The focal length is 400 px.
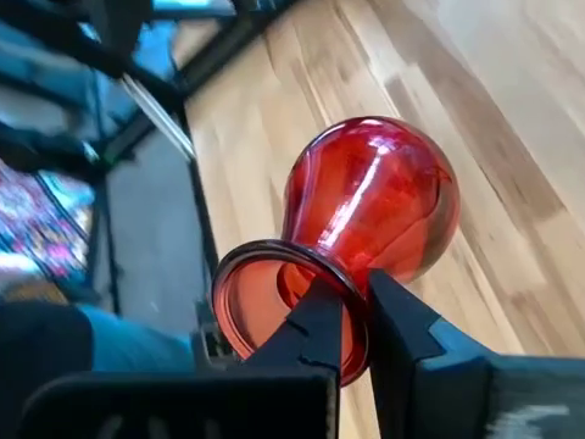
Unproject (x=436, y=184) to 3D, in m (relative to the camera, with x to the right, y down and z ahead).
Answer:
(0.051, -0.012, 0.136)

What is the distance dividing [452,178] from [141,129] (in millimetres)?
716

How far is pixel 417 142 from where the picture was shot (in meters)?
0.14

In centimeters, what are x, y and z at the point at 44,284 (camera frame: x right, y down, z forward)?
(-123.4, 32.5, 202.7)

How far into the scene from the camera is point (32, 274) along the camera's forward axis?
1999mm

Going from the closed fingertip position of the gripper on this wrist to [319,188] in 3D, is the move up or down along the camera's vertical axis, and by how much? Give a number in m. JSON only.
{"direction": "up", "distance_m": 0.029}

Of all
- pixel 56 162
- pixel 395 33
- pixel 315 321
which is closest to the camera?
pixel 315 321

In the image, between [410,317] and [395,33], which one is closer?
[410,317]

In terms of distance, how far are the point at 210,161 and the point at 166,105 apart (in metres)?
0.15

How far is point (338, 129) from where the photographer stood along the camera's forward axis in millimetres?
143

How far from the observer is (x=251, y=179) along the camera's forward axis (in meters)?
0.57

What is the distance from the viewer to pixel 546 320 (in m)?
0.33

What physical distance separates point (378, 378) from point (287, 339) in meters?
0.03

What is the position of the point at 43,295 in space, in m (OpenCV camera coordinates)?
(-1.226, 0.376, 2.004)

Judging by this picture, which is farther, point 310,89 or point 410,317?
point 310,89

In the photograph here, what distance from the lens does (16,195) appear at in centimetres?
209.8

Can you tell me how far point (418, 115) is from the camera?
1.440 ft

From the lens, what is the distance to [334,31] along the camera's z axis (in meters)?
0.54

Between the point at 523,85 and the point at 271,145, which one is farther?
the point at 271,145

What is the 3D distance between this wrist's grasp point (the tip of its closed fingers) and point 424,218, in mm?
39

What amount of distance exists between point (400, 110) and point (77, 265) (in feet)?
7.16

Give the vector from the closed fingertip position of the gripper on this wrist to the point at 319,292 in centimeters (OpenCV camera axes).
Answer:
(-1.0, -0.2, -1.9)

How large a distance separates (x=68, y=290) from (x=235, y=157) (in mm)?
1905

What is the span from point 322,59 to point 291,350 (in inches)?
21.22

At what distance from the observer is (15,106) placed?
262.4cm

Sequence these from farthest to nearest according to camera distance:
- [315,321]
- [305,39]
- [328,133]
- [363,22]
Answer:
[305,39], [363,22], [328,133], [315,321]

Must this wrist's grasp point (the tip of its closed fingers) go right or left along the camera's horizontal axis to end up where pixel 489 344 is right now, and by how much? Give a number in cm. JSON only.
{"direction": "right", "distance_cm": 16.2}
